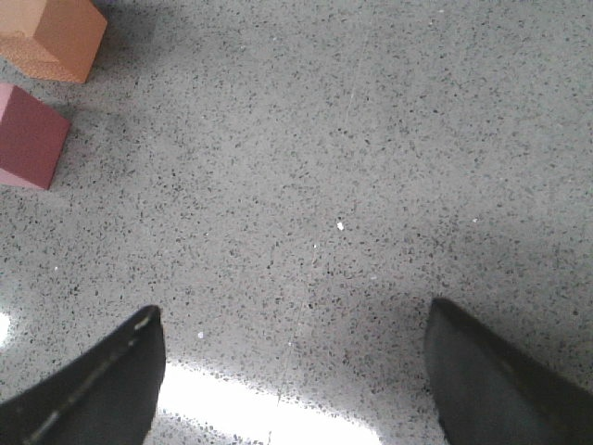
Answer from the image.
Operator: Estimate the sideways and vertical offset of the pink block at (33, 132) from the gripper's line of sight. (in millimeters)
Robot: 196 to the left, then 7 up
Operator: Which way, and how far, should the hand shift sideways to be centered on the orange block at (50, 37) in millimeters?
Robot: 186 to the left
Operator: In gripper-forward terms, how far away is the pink block at (33, 132) from the tips in millimeters? Leave out the unit.
Robot: 239
Operator: how far sideways is the bright glare strip at (223, 403) from the tool tip
(in millimeters)
Robot: 47 to the left
Operator: How far does the hand have to reach forward to get level with the bright glare strip at (223, 403) in millimeters? Leave out the unit.
Robot: 127
Operator: Ignoring left-right and up-down, how far ahead of the fingers along the approach axis is the orange block at (50, 37) in millimeters? Leave out the unit.
Robot: 268
